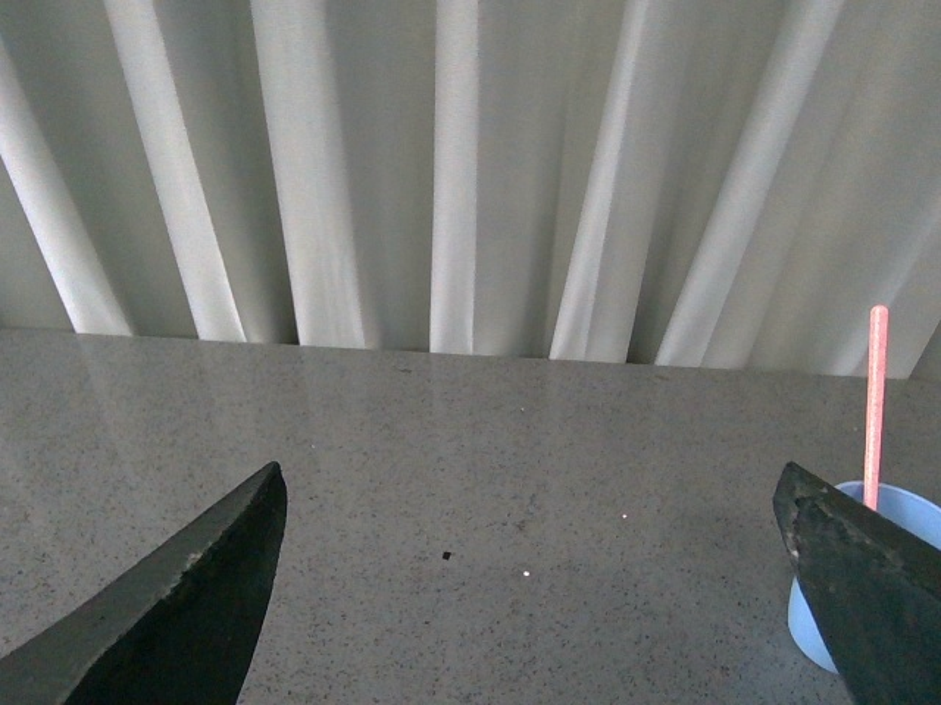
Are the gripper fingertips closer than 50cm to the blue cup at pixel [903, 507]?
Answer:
yes
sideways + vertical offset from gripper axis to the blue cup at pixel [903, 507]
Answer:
right by 24.8cm / down by 17.8cm
